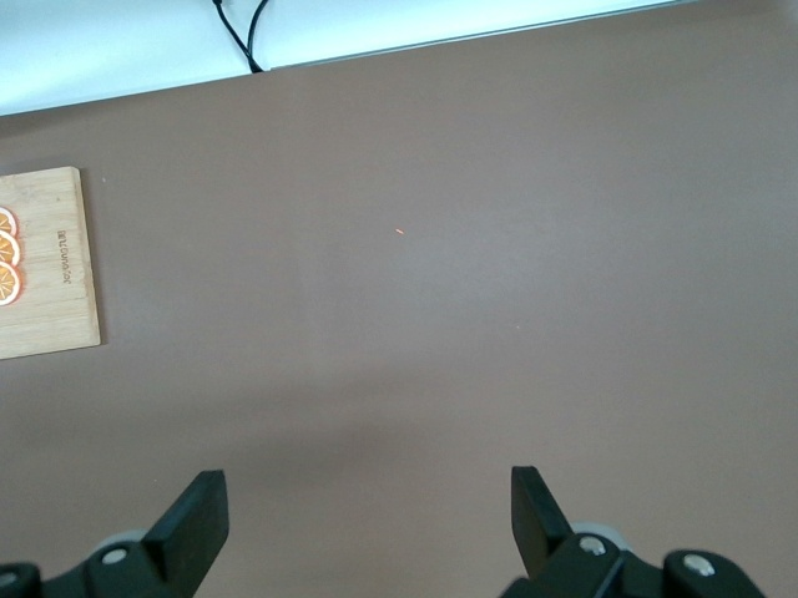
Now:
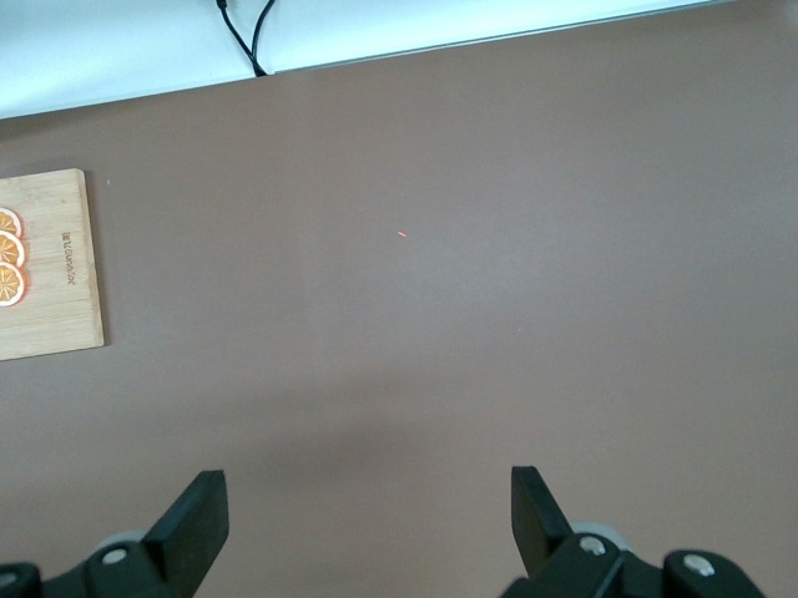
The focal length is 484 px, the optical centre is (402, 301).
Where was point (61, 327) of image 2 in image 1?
[57, 326]
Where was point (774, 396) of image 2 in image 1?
[774, 393]
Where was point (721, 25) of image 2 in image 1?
[720, 19]
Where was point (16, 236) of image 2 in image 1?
[11, 234]
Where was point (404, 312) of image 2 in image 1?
[402, 309]
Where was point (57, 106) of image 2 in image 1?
[52, 104]
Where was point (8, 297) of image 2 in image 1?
[3, 296]
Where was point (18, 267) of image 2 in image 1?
[13, 266]
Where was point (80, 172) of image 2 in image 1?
[75, 170]
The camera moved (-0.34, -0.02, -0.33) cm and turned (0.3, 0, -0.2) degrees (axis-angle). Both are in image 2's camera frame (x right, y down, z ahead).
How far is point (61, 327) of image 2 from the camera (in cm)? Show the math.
Match in image 1: (57, 326)
Lens distortion: small
Corrected for the turn = (57, 326) rotated by (-0.3, 0, 0.2) degrees = (57, 327)
Shift in x = 57 - 61 = -4 px, too small to triangulate
Estimated depth ≈ 62.8 cm
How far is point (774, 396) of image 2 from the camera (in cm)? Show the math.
Match in image 1: (774, 393)
Lens distortion: small
Corrected for the turn = (774, 393) rotated by (-0.3, 0, 0.2) degrees = (774, 397)
Shift in y = 397 - 396 = 1 px, too small to triangulate
Estimated depth ≈ 60.6 cm
